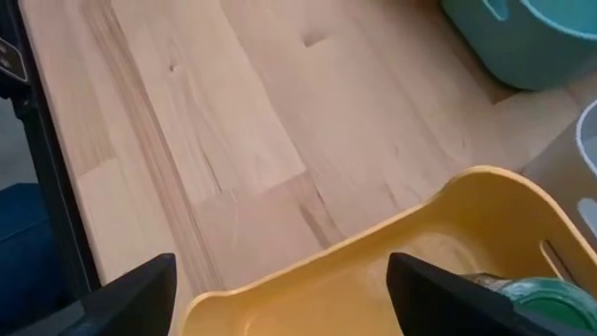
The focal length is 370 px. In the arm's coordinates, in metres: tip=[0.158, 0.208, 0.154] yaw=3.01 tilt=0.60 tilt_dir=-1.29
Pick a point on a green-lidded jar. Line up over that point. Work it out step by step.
Green-lidded jar: at (541, 300)
Going straight down, the gripper lands at: (327, 273)
Gap right in the picture ≈ 0.089 m
Gap up in the picture ≈ -0.010 m
Picture right, in the arm's axes = (cos(yaw), sin(yaw)) = (cos(3.01), sin(3.01)) = (-0.991, 0.131)
Picture up, in the arm's axes = (-sin(yaw), cos(yaw)) = (-0.131, -0.991)
Move = gap right · picture right + gap up · picture up = 0.089 · (-0.991, 0.131) + (-0.010) · (-0.131, -0.991) = (-0.087, 0.022) m
New position = tip + move = (0.158, 0.208) + (-0.087, 0.022) = (0.071, 0.230) m
Distance to move = √((-0.087)² + 0.022²) = 0.090 m
Lined up already (within 0.02 m)? 0.090 ≥ 0.02, so no
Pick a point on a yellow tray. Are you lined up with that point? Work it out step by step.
Yellow tray: at (348, 332)
Going straight down, the gripper lands at: (327, 273)
Gap right in the picture ≈ 0.013 m
Gap up in the picture ≈ -0.039 m
Picture right, in the arm's axes = (cos(yaw), sin(yaw)) = (cos(3.01), sin(3.01)) = (-0.991, 0.131)
Picture up, in the arm's axes = (-sin(yaw), cos(yaw)) = (-0.131, -0.991)
Move = gap right · picture right + gap up · picture up = 0.013 · (-0.991, 0.131) + (-0.039) · (-0.131, -0.991) = (-0.008, 0.040) m
New position = tip + move = (0.158, 0.208) + (-0.008, 0.040) = (0.150, 0.248) m
Distance to move = √((-0.008)² + 0.040²) = 0.041 m
Lined up (within 0.02 m)? 0.041 ≥ 0.02, so no
